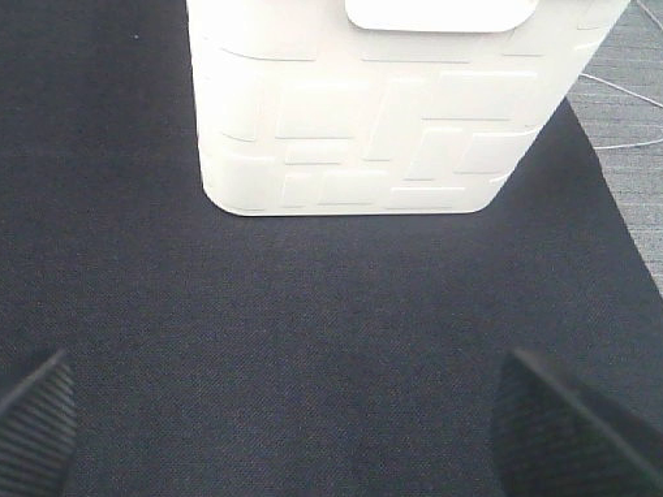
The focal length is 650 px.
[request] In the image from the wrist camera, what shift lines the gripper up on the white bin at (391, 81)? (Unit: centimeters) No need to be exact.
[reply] 6 cm right, 2 cm up
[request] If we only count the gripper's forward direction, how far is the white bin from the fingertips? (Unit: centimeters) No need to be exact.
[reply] around 25 cm
